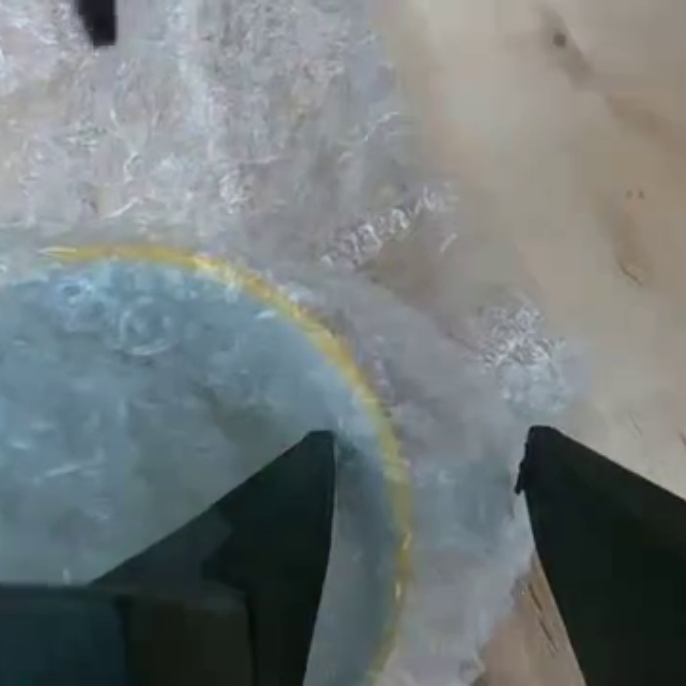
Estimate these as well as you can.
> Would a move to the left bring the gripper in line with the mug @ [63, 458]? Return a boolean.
true
